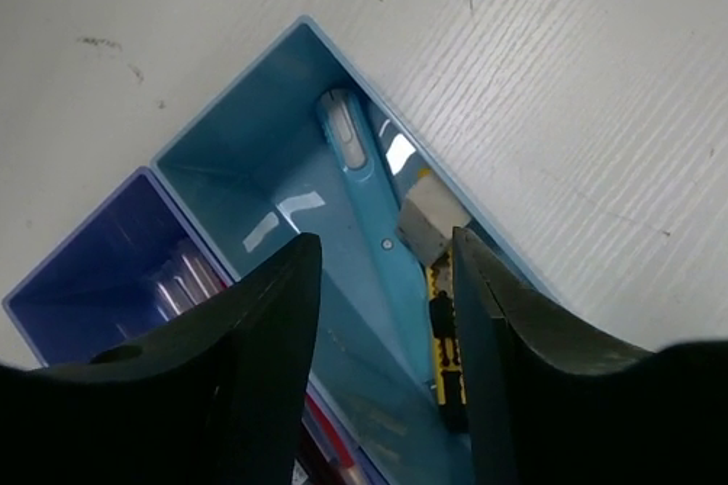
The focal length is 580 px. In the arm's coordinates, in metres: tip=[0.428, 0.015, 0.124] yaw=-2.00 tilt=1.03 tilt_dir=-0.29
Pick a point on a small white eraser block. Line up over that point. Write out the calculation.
Small white eraser block: at (429, 212)
Going straight down, the gripper lands at: (425, 245)
Offset right in the image ≈ 0.005 m
Offset up in the image ≈ 0.010 m
Image right, in the arm's axes = (cos(yaw), sin(yaw)) = (cos(-2.00), sin(-2.00)) = (-0.416, -0.909)
Image up, in the arm's axes = (-sin(yaw), cos(yaw)) = (0.909, -0.416)
Move = offset right × image right + offset up × image up = 0.005 × (-0.416, -0.909) + 0.010 × (0.909, -0.416) = (0.007, -0.009) m
New position = tip + move = (0.428, 0.015) + (0.007, -0.009) = (0.435, 0.006) m
Distance to move = √(0.007² + (-0.009)²) = 0.011 m
Lined up already (within 0.02 m)? 0.011 < 0.02, so yes
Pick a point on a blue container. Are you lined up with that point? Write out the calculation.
Blue container: at (89, 299)
Going straight down, the gripper lands at: (425, 245)
Offset right in the image ≈ -0.139 m
Offset up in the image ≈ -0.020 m
Image right, in the arm's axes = (cos(yaw), sin(yaw)) = (cos(-2.00), sin(-2.00)) = (-0.416, -0.909)
Image up, in the arm's axes = (-sin(yaw), cos(yaw)) = (0.909, -0.416)
Move = offset right × image right + offset up × image up = -0.139 × (-0.416, -0.909) + (-0.020) × (0.909, -0.416) = (0.040, 0.135) m
New position = tip + move = (0.428, 0.015) + (0.040, 0.135) = (0.468, 0.150) m
Distance to move = √(0.040² + 0.135²) = 0.141 m
Lined up (within 0.02 m)? 0.141 ≥ 0.02, so no
